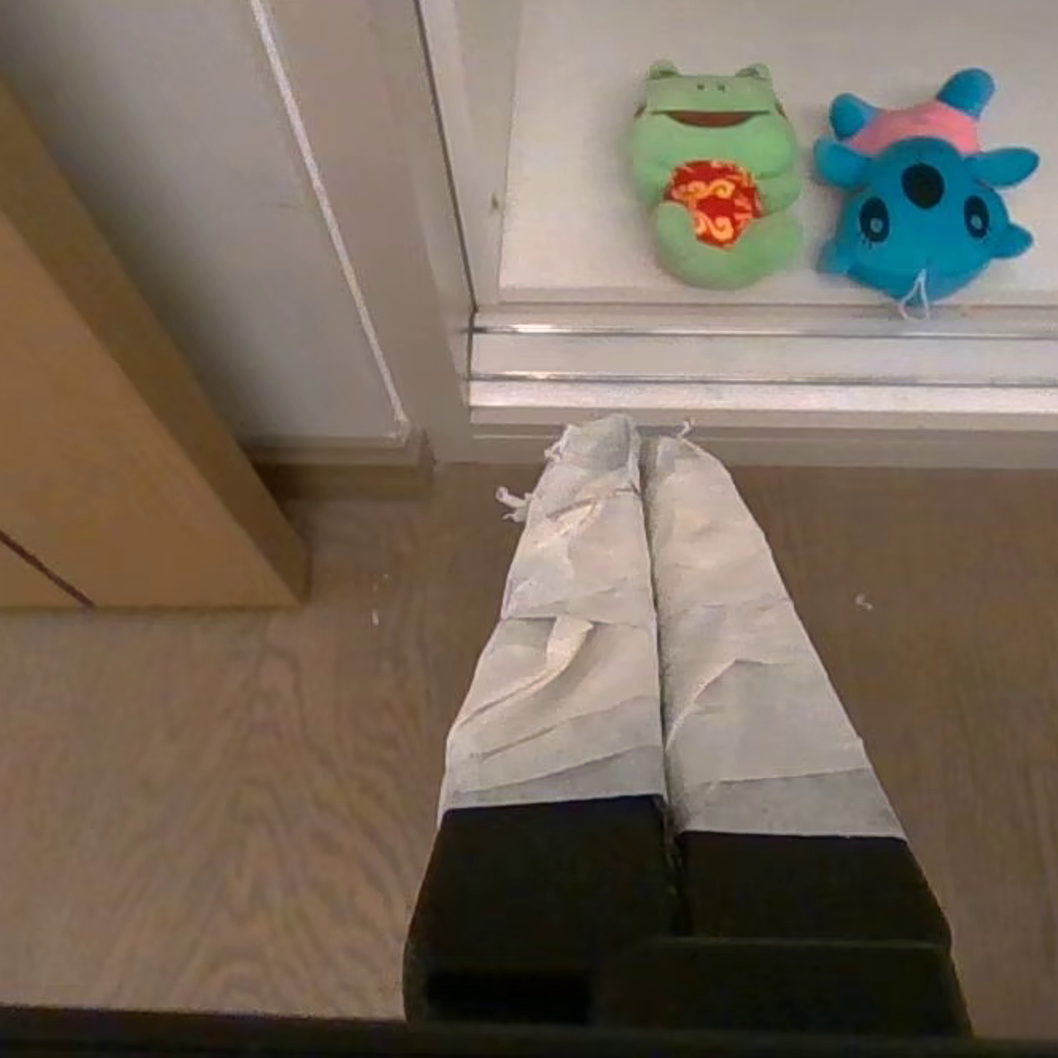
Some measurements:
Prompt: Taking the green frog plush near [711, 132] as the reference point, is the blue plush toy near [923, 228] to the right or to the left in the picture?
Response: right

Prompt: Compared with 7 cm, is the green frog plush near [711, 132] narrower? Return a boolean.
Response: false

